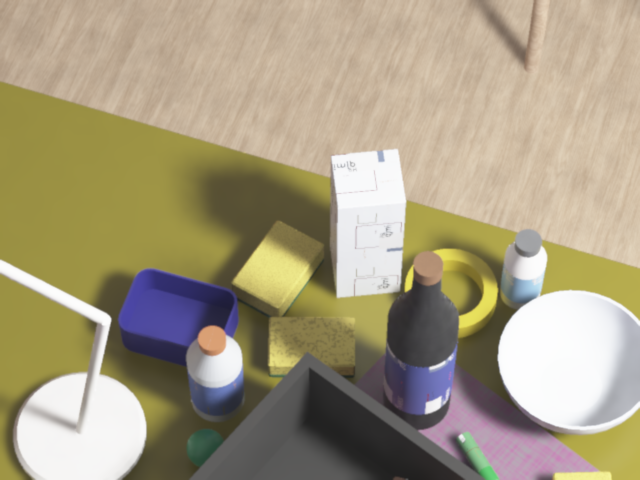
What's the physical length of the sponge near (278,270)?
about 11 cm

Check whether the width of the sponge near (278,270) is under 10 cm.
yep

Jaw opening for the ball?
about 4 cm

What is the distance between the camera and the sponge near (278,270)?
about 233 cm

